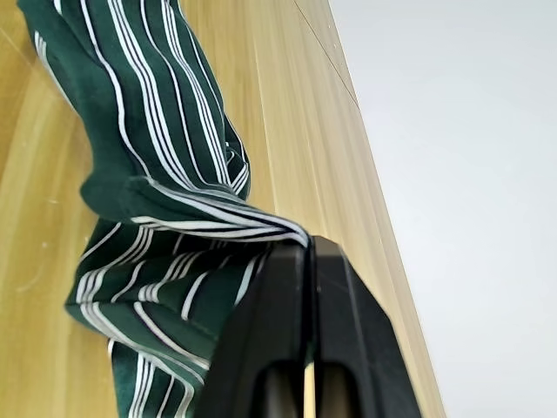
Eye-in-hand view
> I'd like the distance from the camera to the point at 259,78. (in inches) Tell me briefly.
13.5 inches.
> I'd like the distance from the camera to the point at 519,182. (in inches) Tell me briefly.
23.6 inches.
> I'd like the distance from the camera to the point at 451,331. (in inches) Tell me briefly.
24.2 inches.
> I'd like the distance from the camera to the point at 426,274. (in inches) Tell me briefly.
26.0 inches.
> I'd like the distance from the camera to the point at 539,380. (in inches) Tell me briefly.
20.4 inches.
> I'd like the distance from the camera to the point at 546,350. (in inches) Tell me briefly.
20.5 inches.
